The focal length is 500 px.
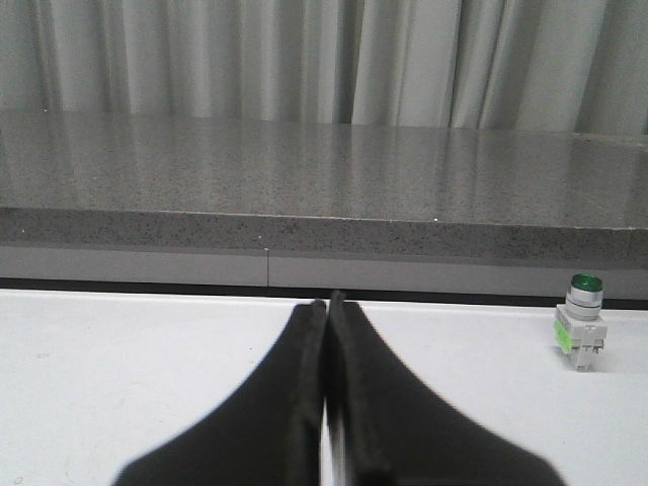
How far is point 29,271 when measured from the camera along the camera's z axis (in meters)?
0.544

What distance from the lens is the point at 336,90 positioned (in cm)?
108.1

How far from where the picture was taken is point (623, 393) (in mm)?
413

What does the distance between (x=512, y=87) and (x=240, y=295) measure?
2.782 ft

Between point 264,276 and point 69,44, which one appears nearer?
point 264,276

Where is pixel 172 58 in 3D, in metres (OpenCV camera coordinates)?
(-0.331, -0.353, 1.085)

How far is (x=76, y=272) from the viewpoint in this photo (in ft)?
1.786

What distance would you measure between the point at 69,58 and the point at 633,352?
1.118 metres

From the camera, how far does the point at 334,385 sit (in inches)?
4.08

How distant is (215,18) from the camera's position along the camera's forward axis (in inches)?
40.73

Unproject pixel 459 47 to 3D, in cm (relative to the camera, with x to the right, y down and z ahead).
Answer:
(28.3, -36.5, 105.2)

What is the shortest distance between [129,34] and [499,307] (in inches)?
35.77

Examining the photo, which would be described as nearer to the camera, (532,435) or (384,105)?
(532,435)

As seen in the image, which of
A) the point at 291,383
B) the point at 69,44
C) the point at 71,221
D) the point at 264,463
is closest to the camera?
the point at 264,463

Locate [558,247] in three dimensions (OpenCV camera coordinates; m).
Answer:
(0.241, 0.028, 0.516)

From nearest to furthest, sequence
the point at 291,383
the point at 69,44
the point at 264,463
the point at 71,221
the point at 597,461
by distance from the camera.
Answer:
1. the point at 264,463
2. the point at 291,383
3. the point at 597,461
4. the point at 71,221
5. the point at 69,44

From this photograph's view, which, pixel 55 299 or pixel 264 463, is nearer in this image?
pixel 264 463

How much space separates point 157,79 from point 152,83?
1.4 centimetres

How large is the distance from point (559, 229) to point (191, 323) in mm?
381

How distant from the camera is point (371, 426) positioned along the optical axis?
68 mm

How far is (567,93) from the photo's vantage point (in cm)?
110.5

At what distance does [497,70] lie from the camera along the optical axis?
105.7cm

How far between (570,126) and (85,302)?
1.044 meters
